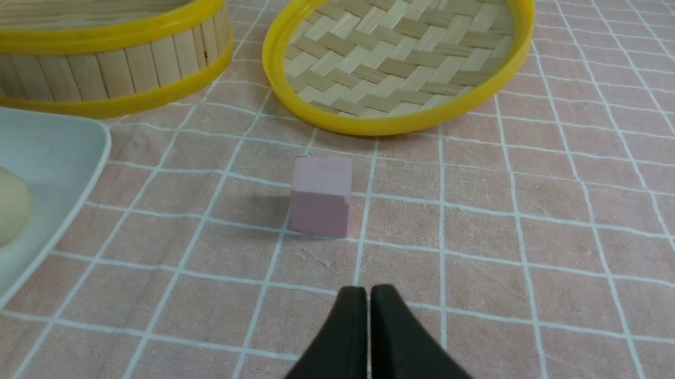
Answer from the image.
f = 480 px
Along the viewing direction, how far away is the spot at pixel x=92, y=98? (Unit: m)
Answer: 0.351 meters
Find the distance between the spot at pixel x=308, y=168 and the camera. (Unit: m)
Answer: 0.277 meters
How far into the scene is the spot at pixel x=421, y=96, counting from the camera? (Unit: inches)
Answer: 14.4 inches
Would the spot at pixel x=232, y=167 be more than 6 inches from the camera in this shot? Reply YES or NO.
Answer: YES
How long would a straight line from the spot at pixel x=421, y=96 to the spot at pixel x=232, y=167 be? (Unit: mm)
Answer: 151 millimeters
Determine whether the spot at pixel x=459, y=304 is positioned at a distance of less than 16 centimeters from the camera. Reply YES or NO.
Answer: NO
